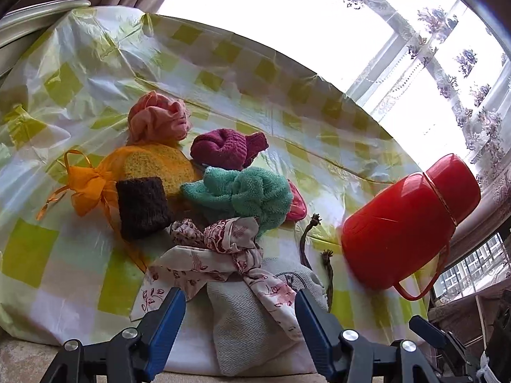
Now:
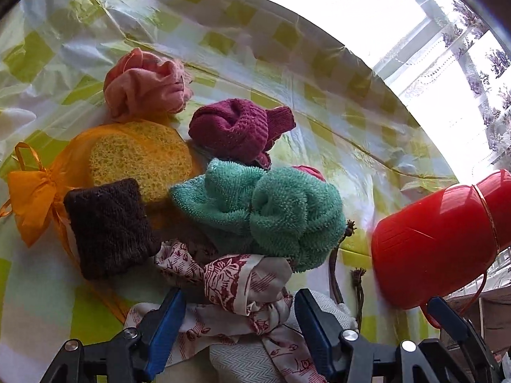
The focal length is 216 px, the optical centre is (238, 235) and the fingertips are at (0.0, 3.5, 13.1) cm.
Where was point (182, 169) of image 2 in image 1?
[188, 177]
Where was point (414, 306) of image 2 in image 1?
[386, 287]
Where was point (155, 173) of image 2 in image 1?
[169, 178]
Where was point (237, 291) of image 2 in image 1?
[224, 235]
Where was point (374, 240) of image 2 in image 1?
[343, 232]
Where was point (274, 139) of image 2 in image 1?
[253, 157]
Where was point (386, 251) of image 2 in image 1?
[352, 237]
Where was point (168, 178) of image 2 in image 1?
[178, 182]
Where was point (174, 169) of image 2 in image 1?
[182, 176]
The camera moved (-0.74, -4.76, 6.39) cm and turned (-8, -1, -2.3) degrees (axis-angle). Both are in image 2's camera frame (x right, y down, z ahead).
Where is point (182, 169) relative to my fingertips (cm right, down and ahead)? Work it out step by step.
Same point in image 1: (188, 177)
Lens distortion: small
Without the rotation = (188, 177) rotated by (8, 1, 2.3) degrees = (193, 141)
Shift in y = 141 - 169 = -28 px
Pixels from centre = 141 - 235 = -94 px
Depth = (focal length · move down - pixels from centre · move ahead) / shift = (216 · (-4.76) - (-94) · 6.39) / (-28) = (-1028.16 - (-600.66)) / (-28) = -427.5 / (-28) = 15.3 cm
Right of the camera ≈ -4.2 cm
Down from the camera ≈ -4.9 cm
From the fingertips = (right, down, depth) - fingertips = (-4.2, -4.9, 15.3) - (0.0, 3.5, 13.1) = (-4.2, -8.4, 2.2) cm
If I closed now, would that point be between the fingertips? no
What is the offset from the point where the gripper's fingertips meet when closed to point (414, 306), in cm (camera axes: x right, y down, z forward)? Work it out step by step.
Same point in image 1: (386, 287)
Lens distortion: too large to triangulate
Estimated depth ≈ 20.6 cm
Right of the camera ≈ 23.5 cm
Down from the camera ≈ 9.6 cm
From the fingertips = (right, down, depth) - fingertips = (23.5, 9.6, 20.6) - (0.0, 3.5, 13.1) = (23.5, 6.1, 7.5) cm
If I closed now, would that point be between the fingertips? no
